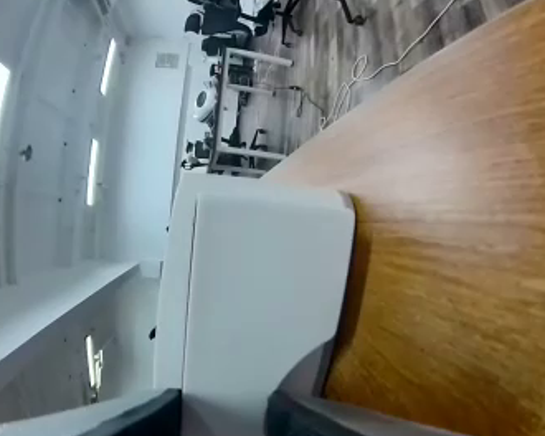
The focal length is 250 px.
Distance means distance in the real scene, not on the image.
Between the spot at pixel (x=360, y=63) and the spot at pixel (x=28, y=157), the distance is 345 centimeters.
A string stretched from the spot at pixel (x=0, y=372) to the spot at pixel (x=147, y=308) would measure 393 centimeters.
In this image, the depth of the spot at pixel (x=147, y=308) is roughly 464 centimeters.
